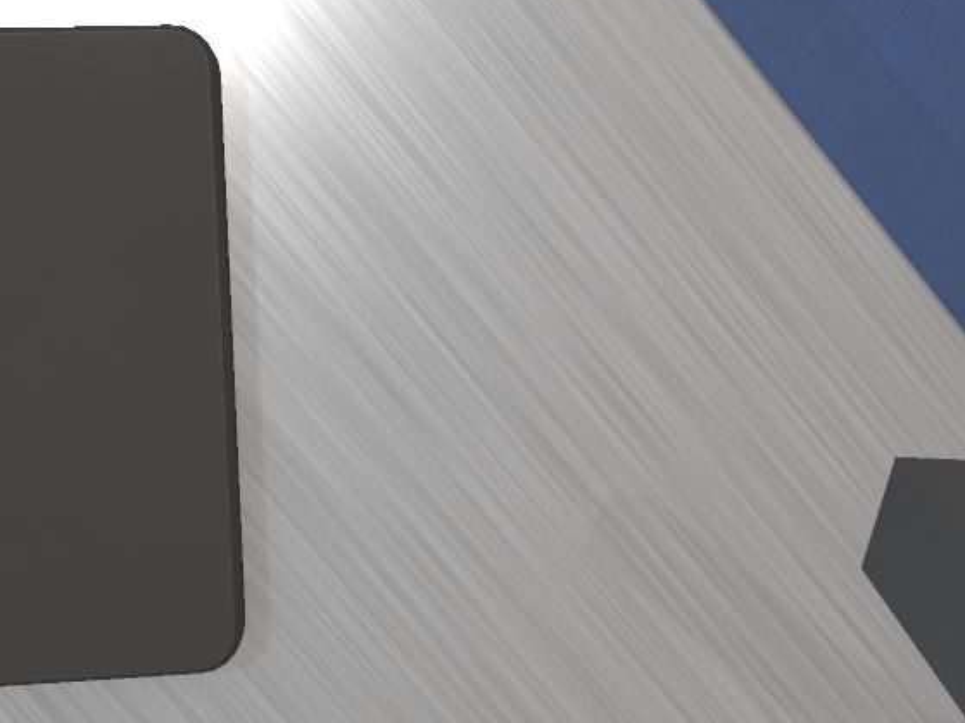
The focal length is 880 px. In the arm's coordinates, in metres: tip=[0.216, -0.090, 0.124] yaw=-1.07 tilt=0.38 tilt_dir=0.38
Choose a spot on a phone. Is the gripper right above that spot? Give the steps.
Phone: pixel (68, 352)
Where the gripper would land: (372, 372)
Error right in the picture ≈ -0.067 m
Error up in the picture ≈ 0.002 m
Picture right, in the arm's axes = (cos(yaw), sin(yaw)) = (cos(-1.07), sin(-1.07)) = (0.480, -0.877)
Picture up, in the arm's axes = (-sin(yaw), cos(yaw)) = (0.877, 0.480)
Move = error right × picture right + error up × picture up = -0.067 × (0.480, -0.877) + 0.002 × (0.877, 0.480) = (-0.030, 0.060) m
New position = tip + move = (0.216, -0.090) + (-0.030, 0.060) = (0.186, -0.030) m
Distance to move = √((-0.030)² + 0.060²) = 0.067 m
Lined up (within 0.02 m)? 0.067 ≥ 0.02, so no
